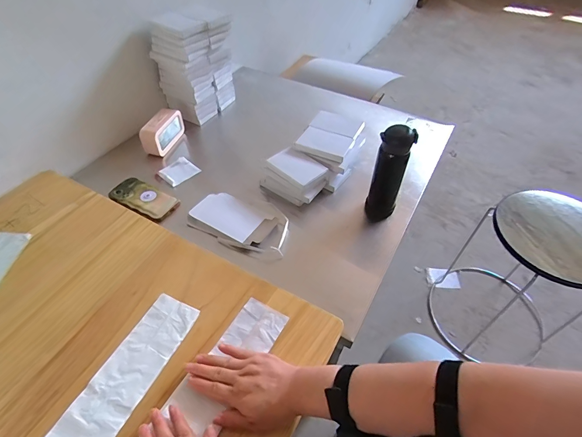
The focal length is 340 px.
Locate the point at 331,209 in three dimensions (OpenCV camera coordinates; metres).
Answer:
(0.101, -0.022, 0.862)

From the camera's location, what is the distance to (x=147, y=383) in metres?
0.51

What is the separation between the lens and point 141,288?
0.61m

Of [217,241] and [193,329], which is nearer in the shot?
[193,329]

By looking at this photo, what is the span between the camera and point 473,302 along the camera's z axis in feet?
3.91

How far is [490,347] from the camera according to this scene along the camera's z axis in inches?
42.11

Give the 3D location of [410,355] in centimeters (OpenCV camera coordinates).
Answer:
(20.7, 23.7, 59.4)

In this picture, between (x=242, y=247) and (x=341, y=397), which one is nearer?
(x=341, y=397)

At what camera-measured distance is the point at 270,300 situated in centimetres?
59.2

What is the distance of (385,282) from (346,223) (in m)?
0.47

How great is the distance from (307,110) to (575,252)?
85.4 cm

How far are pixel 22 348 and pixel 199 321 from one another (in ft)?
0.90

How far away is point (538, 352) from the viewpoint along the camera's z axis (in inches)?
41.62

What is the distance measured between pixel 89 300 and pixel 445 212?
4.422ft

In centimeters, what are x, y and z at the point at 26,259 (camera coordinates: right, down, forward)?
(-49.2, 7.7, 64.0)

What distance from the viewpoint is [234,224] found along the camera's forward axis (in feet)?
2.54

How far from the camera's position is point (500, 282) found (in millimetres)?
1232

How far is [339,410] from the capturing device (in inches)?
15.88

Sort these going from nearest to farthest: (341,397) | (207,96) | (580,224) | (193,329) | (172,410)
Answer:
1. (341,397)
2. (172,410)
3. (193,329)
4. (580,224)
5. (207,96)

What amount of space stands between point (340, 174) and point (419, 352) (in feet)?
1.41

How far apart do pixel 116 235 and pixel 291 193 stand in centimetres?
38.5

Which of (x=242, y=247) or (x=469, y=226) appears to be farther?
(x=469, y=226)

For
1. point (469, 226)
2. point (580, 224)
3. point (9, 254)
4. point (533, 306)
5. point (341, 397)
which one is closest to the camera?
point (341, 397)
